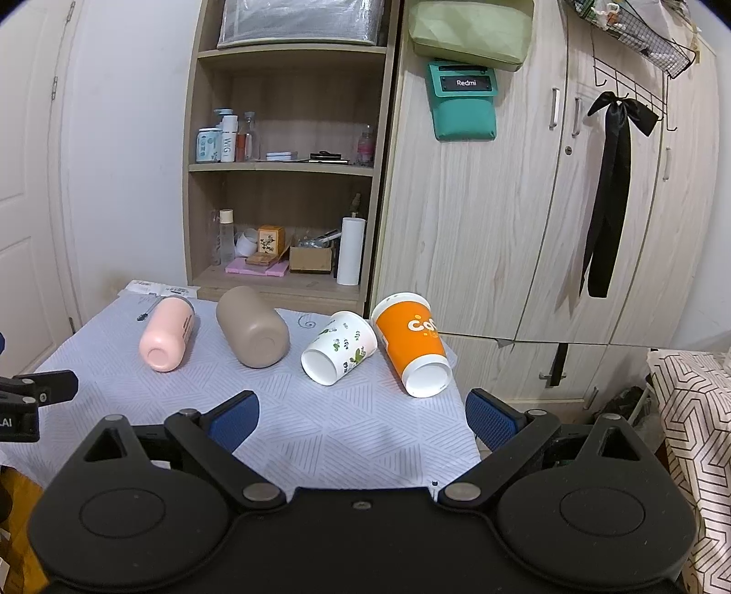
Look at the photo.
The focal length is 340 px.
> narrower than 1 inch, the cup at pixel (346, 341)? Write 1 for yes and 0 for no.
0
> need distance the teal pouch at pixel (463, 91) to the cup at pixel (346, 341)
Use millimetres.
539 millimetres
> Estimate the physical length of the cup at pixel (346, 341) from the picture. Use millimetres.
100 millimetres
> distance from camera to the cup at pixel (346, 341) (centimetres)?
40.8 centimetres
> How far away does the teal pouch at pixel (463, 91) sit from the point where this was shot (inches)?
21.3 inches
